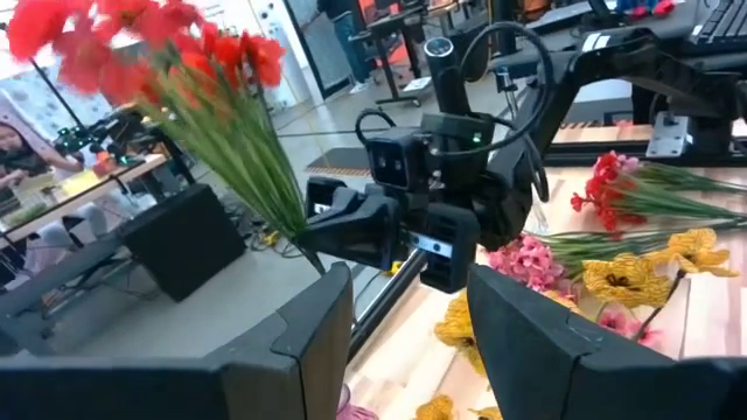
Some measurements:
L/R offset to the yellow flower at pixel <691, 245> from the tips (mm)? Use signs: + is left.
-121
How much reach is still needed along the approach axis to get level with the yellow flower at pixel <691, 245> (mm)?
47
